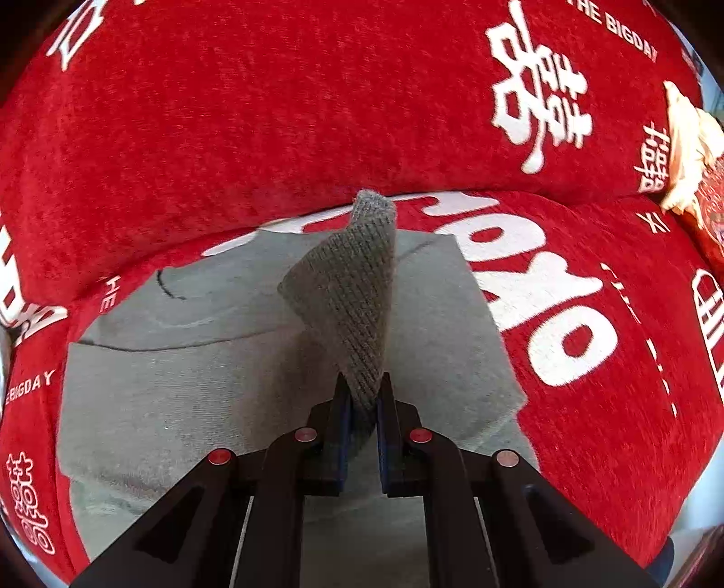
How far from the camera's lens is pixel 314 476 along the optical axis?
0.217ft

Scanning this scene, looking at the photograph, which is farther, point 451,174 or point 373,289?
point 451,174

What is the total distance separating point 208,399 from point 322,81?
24.5 centimetres

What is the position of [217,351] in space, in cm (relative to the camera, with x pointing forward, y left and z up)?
(18.9, 11.2, -3.2)

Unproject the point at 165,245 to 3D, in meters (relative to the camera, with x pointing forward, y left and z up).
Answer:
(0.235, 0.210, 0.067)

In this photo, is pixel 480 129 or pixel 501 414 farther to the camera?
pixel 480 129

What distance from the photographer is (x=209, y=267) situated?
243 mm

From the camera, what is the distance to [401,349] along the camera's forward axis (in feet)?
0.569

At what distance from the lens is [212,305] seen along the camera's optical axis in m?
0.214

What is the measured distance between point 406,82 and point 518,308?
20.3cm

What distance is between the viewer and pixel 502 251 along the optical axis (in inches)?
9.46

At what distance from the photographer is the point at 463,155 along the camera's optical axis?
22.5cm

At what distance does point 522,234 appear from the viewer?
9.99 inches

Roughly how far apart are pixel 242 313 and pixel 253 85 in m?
0.180

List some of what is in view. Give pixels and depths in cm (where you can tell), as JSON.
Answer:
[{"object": "cream cloth", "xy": [688, 140]}, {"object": "red sofa cover", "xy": [272, 113], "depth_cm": 16.2}, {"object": "grey knit garment", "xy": [190, 394], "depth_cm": 17.1}]

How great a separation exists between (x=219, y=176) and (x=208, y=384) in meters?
0.163

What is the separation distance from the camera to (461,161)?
0.232 metres
